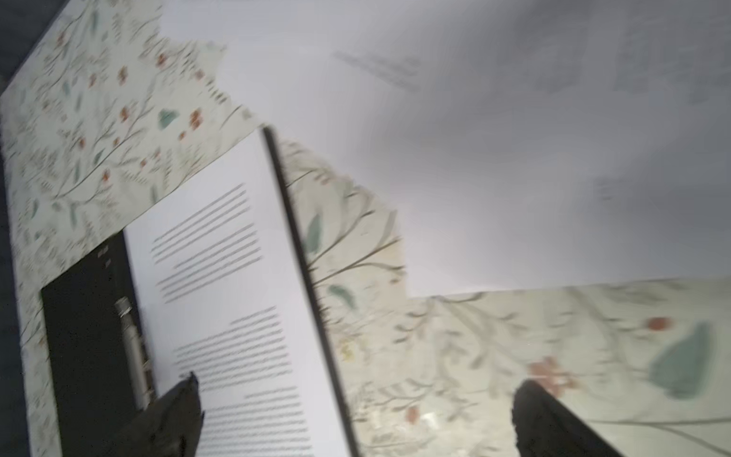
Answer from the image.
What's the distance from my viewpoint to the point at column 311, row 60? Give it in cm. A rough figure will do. It's roughly 22 cm from the lens.
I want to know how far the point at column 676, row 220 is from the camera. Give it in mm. It's 135 mm away.
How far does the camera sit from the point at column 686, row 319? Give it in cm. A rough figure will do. Roughly 13 cm from the viewpoint.
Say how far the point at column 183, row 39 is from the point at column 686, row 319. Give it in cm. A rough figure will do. 39 cm or so.
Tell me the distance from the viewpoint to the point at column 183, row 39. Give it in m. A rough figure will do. Maybe 0.29 m.
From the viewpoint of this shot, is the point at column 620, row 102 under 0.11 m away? no
